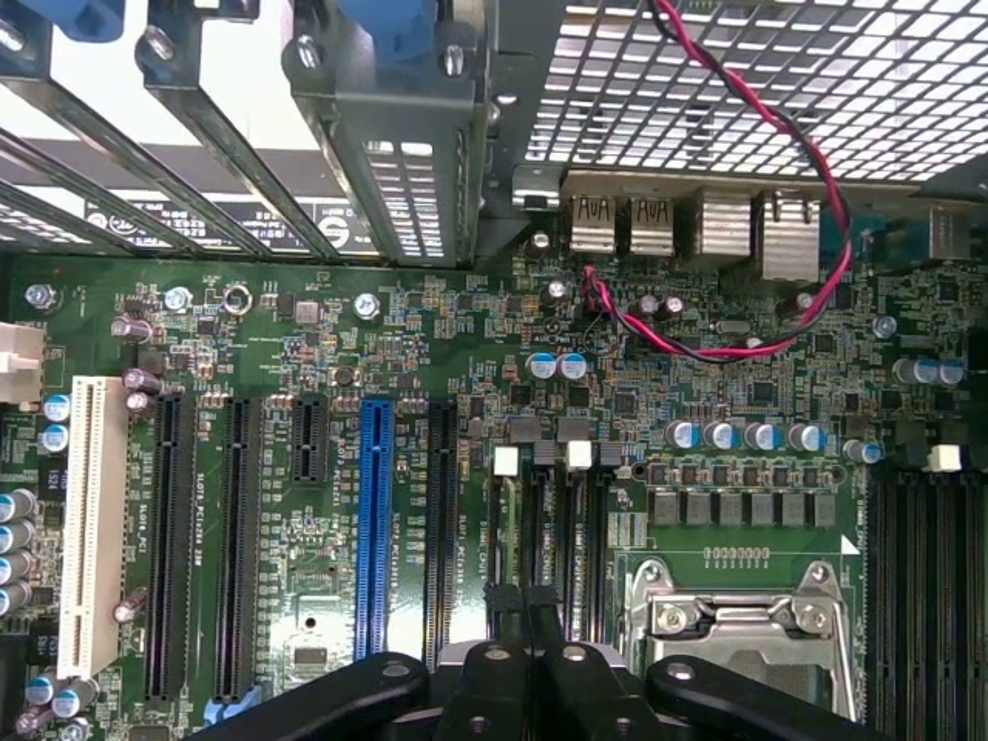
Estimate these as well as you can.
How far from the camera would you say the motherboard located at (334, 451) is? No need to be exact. Estimated at 8 inches.
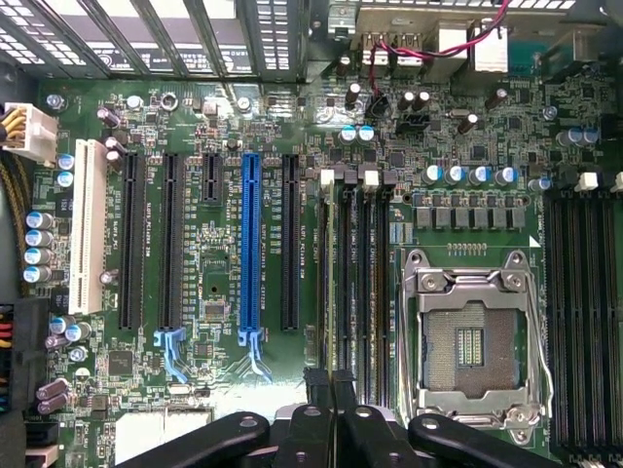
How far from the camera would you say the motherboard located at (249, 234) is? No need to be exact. Estimated at 8 inches.
